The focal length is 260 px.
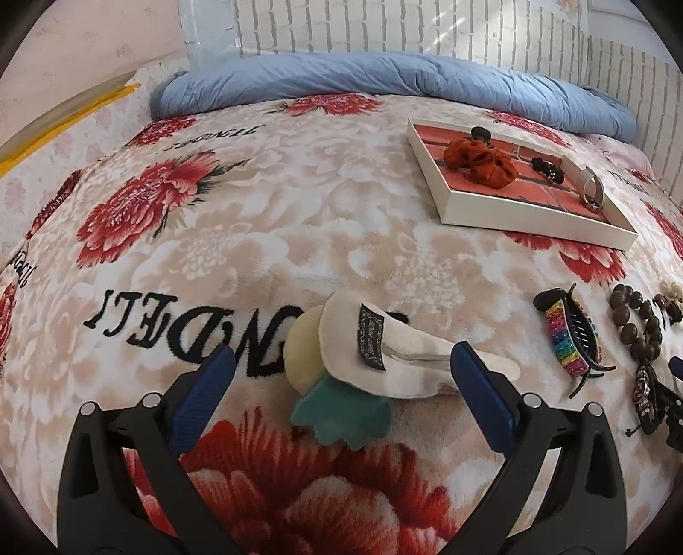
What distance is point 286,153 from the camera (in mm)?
343

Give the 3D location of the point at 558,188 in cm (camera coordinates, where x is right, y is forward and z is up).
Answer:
(34.2, 29.4, 13.1)

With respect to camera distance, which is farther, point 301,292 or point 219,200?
point 219,200

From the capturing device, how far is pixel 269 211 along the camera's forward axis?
244mm

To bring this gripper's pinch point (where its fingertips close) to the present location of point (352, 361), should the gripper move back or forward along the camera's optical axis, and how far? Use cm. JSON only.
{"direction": "back", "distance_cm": 2.6}

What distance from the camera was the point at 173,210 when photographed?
259mm

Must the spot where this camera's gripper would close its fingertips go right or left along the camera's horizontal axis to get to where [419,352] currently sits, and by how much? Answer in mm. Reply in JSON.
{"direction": "right", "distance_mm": 42}

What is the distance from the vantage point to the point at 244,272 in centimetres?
19.2

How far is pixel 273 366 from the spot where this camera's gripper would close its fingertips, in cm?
4.3

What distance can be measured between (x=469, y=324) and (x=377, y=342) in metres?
0.08

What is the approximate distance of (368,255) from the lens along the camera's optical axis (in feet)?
0.66

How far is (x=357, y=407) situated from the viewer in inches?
4.11

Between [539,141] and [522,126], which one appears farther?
[522,126]

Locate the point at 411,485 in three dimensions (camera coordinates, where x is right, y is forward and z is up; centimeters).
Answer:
(3.3, 9.1, -10.1)

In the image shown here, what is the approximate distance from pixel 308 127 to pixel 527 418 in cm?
49.7

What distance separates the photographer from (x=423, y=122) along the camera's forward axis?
0.36 meters

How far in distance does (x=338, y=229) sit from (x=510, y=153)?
0.38 meters

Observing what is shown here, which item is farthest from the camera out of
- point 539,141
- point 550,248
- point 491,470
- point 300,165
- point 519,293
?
point 539,141

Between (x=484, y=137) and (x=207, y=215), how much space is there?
38.5cm

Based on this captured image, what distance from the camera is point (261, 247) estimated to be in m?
0.21

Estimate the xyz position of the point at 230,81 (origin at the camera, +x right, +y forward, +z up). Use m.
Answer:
(-0.355, 0.630, 0.611)

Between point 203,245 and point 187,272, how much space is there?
0.104ft

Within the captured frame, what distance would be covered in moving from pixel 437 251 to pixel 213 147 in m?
0.41

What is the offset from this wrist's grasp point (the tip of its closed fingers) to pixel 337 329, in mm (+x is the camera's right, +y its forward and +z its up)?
(-1, -19, 10)

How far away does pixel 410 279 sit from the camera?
184mm

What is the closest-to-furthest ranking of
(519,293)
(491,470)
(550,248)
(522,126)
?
(491,470) → (519,293) → (550,248) → (522,126)

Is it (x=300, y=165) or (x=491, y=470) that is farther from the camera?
(x=300, y=165)
